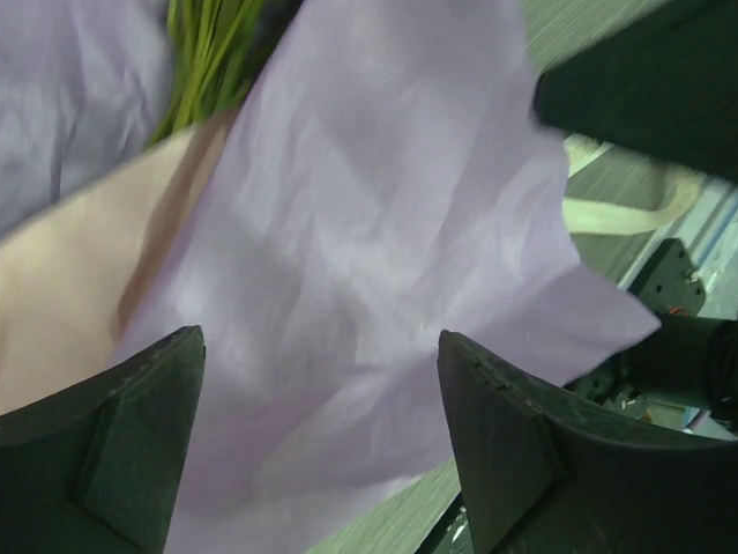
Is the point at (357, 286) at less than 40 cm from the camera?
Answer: Yes
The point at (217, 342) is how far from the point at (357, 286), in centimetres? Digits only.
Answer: 5.6
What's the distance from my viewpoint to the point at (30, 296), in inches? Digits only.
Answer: 6.8
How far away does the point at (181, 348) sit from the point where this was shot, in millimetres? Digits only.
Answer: 124
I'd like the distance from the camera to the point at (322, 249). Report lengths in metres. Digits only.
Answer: 0.183
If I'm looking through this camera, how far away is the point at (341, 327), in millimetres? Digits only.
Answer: 191
